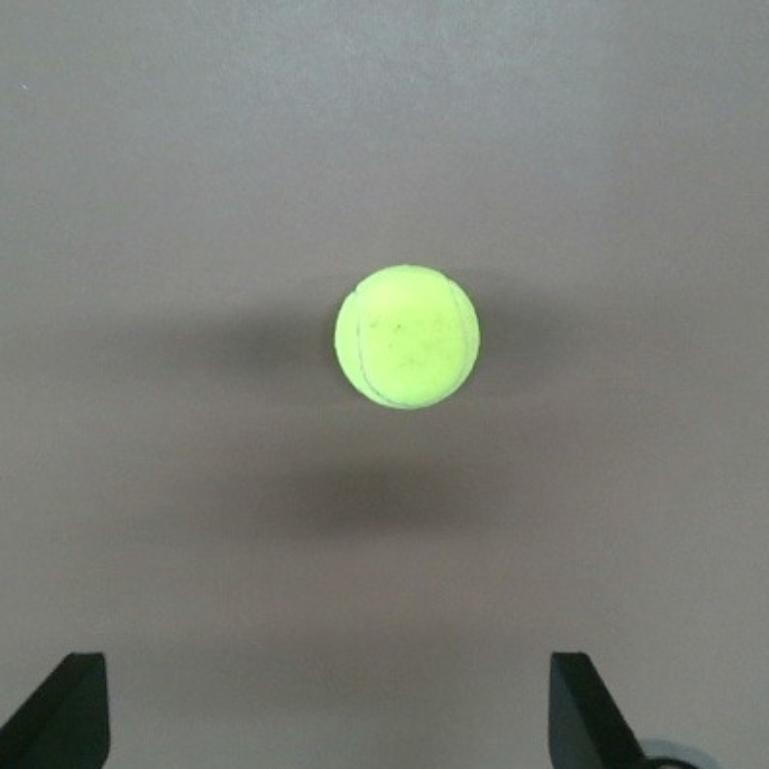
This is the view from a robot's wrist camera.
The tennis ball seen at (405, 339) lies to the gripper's right.
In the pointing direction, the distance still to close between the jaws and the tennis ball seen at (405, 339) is 161 millimetres.
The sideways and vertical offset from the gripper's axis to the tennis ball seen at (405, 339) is 22 millimetres to the right and 66 millimetres up.
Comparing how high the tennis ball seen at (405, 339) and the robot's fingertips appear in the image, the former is higher.
